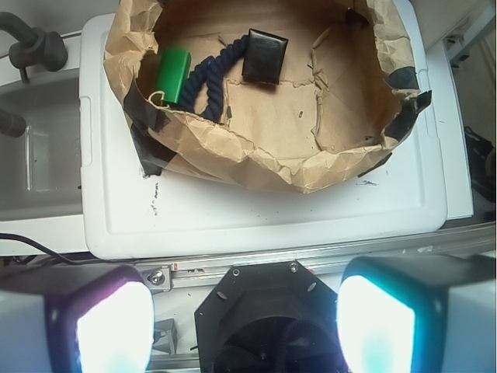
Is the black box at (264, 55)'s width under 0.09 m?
yes
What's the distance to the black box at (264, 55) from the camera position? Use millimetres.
approximately 265 mm
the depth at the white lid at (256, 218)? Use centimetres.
approximately 28.1 cm
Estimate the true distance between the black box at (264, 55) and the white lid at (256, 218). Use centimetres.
approximately 17.4 cm
